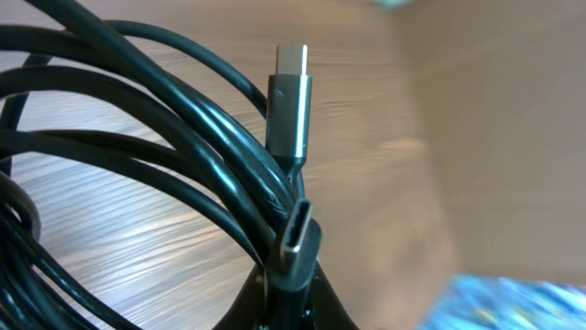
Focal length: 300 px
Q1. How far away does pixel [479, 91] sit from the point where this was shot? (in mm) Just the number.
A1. 752

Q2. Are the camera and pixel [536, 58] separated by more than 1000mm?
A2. Nope

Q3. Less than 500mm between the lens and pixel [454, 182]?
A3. Nope

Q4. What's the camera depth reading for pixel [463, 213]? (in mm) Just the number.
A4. 845

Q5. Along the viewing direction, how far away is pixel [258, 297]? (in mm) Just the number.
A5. 66

